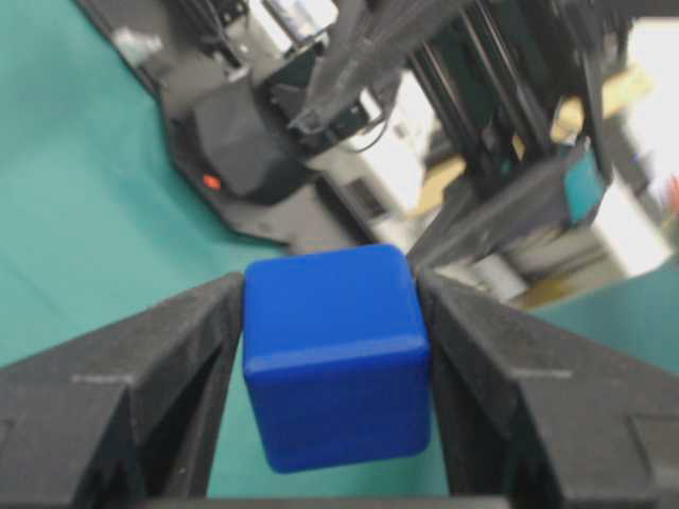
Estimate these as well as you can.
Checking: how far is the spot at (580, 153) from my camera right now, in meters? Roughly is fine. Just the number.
0.27
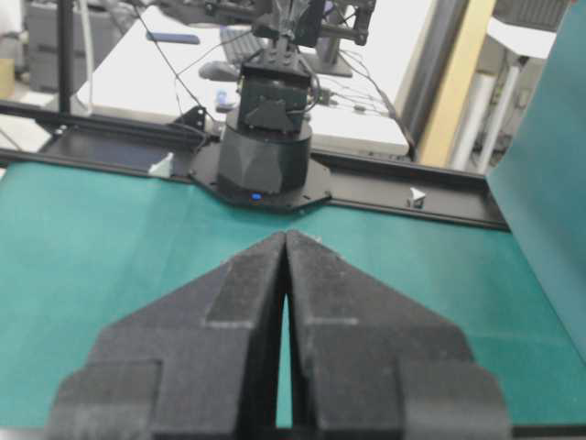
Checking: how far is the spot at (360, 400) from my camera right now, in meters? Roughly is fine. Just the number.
0.08
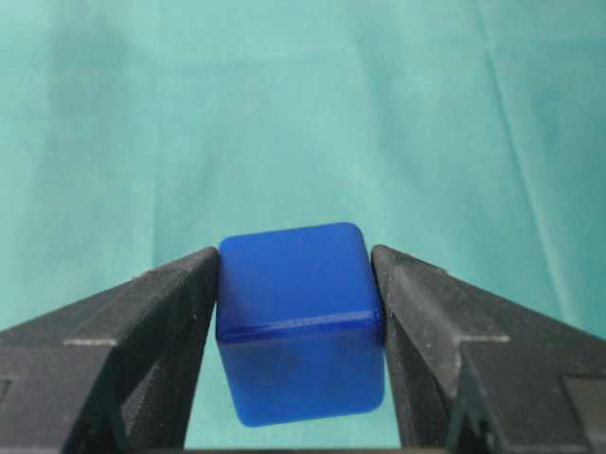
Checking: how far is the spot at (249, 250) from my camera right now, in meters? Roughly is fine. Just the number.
0.15
